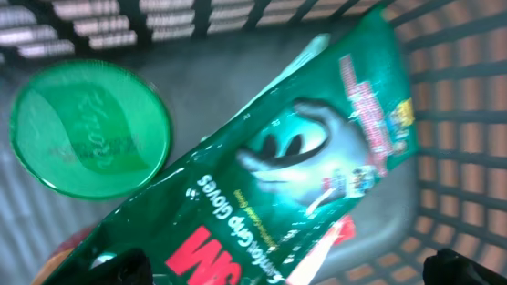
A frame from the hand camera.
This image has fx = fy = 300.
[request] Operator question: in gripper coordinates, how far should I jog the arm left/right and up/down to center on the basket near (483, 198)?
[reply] 6.1 inches to the right and 2.4 inches down.
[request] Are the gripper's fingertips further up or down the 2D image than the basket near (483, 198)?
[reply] Down.
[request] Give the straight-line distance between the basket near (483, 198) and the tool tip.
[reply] ~8.3 inches.
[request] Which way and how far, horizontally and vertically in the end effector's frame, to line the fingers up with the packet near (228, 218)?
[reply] 1.6 inches to the left and 1.8 inches down.
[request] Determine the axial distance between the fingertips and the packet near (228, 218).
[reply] ~3.2 inches.
